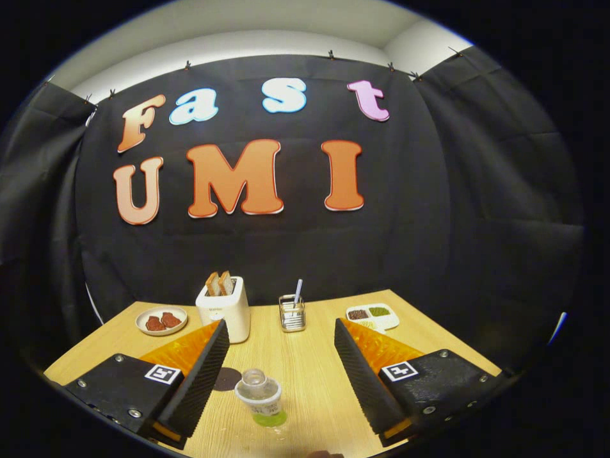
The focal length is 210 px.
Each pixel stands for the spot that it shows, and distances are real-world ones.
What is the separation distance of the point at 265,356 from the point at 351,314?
0.293 metres

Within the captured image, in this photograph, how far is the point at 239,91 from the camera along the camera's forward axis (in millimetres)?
648

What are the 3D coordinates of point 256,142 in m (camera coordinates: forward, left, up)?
(0.659, 0.158, 0.346)

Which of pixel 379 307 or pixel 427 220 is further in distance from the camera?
pixel 427 220

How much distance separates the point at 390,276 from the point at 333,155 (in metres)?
0.559

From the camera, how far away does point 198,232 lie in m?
0.665

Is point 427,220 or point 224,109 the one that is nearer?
point 224,109

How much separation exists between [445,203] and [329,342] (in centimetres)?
78.1

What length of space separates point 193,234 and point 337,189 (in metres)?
0.533

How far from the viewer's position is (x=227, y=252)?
0.680 metres

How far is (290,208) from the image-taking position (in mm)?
691

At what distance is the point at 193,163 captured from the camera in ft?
2.096

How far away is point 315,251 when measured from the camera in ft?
2.345

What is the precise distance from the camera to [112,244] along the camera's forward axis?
2.076ft

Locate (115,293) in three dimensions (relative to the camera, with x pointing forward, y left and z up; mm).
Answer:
(644, 890, -345)

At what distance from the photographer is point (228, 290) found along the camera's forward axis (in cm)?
52.3

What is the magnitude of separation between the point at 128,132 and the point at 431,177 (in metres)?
1.358

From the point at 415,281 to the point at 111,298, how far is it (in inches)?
55.79

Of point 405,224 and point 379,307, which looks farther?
point 405,224

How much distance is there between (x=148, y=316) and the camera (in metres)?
0.492

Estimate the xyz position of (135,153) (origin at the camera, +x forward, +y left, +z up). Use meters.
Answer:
(0.612, 0.697, 0.382)
